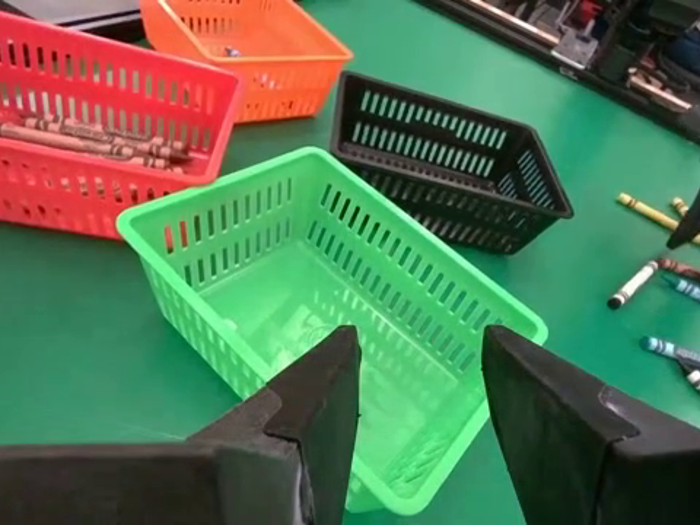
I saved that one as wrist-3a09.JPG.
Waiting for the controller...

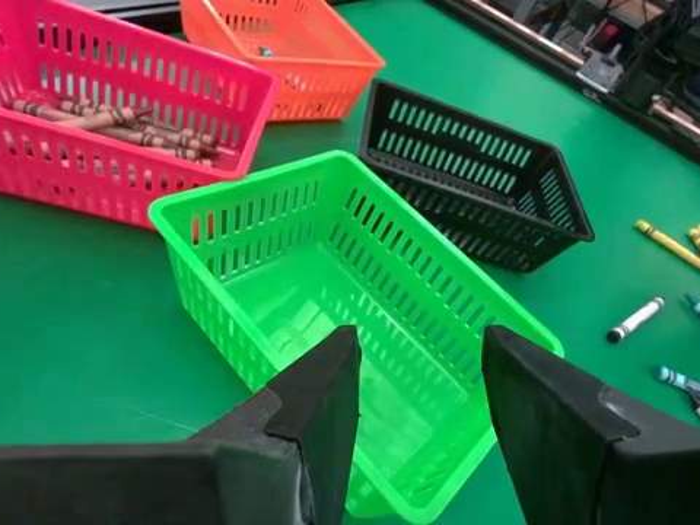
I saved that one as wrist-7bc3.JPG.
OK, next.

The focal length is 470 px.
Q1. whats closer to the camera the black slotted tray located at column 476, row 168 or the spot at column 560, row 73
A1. black slotted tray located at column 476, row 168

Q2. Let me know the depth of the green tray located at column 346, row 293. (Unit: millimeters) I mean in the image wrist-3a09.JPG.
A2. 264

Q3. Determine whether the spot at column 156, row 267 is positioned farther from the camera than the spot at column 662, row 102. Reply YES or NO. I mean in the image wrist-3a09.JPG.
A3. NO

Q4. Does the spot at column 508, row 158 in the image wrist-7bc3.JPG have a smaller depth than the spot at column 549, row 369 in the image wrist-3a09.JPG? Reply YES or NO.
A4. NO

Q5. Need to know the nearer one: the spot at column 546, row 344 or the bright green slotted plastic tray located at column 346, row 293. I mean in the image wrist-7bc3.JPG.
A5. spot at column 546, row 344

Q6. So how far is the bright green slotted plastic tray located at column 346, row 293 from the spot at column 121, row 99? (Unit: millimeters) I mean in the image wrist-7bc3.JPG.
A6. 181

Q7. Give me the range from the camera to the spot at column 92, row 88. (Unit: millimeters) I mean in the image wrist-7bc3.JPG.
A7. 290

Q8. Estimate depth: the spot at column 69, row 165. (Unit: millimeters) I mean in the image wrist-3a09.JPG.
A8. 210

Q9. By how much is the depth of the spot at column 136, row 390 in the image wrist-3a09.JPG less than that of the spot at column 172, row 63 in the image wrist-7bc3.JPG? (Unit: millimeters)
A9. 81

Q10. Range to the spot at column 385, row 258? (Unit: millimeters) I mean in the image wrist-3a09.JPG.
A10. 249

